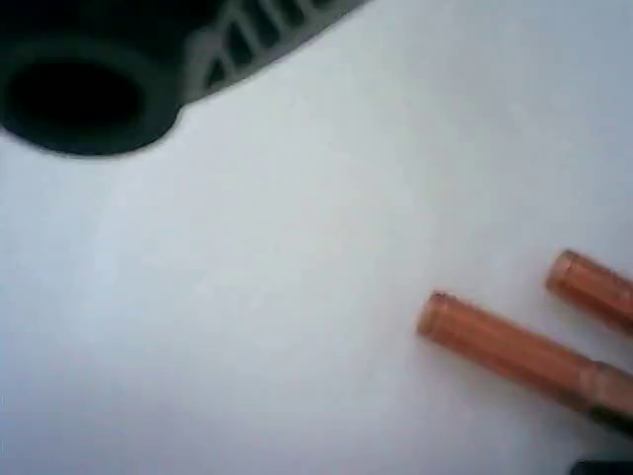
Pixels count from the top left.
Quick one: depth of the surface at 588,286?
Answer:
Roughly 17 cm
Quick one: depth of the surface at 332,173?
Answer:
Roughly 18 cm
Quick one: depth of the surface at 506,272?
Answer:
Roughly 19 cm
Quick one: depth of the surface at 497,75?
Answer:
Roughly 16 cm
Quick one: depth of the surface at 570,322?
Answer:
Roughly 19 cm
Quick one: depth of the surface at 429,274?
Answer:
Roughly 19 cm
